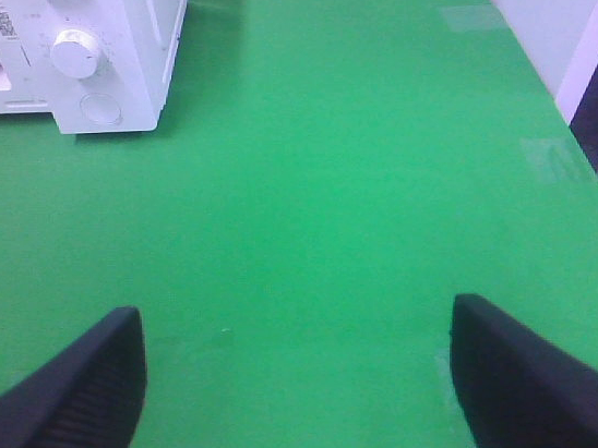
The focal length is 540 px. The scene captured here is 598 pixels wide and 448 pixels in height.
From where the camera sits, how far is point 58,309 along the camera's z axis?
418 millimetres

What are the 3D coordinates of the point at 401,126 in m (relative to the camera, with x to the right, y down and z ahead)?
(0.103, -0.098, 0.546)

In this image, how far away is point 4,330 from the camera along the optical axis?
16.04 inches

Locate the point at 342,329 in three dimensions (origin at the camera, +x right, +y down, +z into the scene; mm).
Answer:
(31, 77, 405)

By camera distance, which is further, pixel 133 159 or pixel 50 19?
pixel 133 159

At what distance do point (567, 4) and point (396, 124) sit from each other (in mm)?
205

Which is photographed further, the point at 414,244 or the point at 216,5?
the point at 216,5

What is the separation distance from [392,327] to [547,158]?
0.24 m

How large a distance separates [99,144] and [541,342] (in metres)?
0.50

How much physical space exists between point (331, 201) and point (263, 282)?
102 millimetres

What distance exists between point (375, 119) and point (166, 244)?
247 mm

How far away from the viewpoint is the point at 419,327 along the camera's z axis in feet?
1.33

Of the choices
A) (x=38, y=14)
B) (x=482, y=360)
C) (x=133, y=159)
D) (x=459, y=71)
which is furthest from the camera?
(x=459, y=71)

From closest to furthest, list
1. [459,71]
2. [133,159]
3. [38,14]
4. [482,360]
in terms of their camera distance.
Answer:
[482,360], [38,14], [133,159], [459,71]

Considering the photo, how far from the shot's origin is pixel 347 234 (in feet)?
1.51

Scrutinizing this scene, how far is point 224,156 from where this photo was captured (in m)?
0.52

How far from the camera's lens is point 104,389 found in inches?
3.80

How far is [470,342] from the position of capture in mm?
113

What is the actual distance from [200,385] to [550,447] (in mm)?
322

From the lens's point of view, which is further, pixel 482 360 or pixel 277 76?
pixel 277 76

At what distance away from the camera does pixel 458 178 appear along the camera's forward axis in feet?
1.65

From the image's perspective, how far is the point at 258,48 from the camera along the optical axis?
2.079ft

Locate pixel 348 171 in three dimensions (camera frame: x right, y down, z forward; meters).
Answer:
(0.046, -0.049, 0.506)
